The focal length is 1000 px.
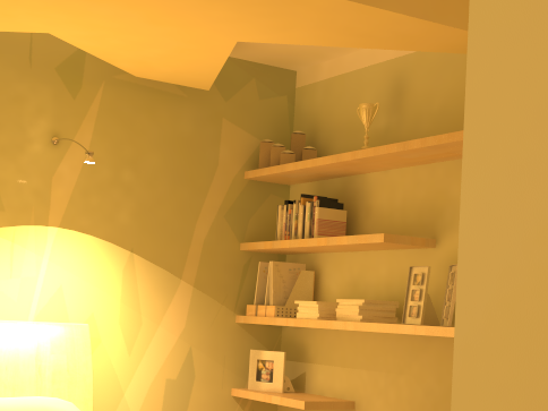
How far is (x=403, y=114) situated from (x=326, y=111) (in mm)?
703

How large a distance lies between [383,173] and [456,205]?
23.8 inches

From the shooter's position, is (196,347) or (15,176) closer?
(15,176)

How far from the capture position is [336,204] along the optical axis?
202 inches

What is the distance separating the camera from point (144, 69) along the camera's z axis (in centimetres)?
502

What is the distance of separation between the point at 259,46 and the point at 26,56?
1.19 m

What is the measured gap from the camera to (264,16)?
400 centimetres

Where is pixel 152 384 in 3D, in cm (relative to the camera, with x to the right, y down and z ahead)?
(-64, 94, 527)

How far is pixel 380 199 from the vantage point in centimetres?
500

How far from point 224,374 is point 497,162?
4250 mm

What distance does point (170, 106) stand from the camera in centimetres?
543

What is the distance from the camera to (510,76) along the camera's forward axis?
1.39m

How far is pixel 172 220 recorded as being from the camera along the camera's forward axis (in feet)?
17.7

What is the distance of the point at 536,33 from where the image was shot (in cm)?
136

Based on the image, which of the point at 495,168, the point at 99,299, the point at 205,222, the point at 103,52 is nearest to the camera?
the point at 495,168

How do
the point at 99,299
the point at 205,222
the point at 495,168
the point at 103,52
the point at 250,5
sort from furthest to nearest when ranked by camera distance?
the point at 205,222 → the point at 99,299 → the point at 103,52 → the point at 250,5 → the point at 495,168

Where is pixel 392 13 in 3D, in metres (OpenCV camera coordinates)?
(0.45, -0.73, 3.83)

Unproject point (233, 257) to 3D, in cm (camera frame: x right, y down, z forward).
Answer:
(-22, 29, 556)

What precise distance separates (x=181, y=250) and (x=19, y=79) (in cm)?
119

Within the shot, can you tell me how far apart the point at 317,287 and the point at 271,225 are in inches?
19.6

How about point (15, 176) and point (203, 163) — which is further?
point (203, 163)

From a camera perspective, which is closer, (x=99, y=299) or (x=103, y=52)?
(x=103, y=52)

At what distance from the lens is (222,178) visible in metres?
5.56
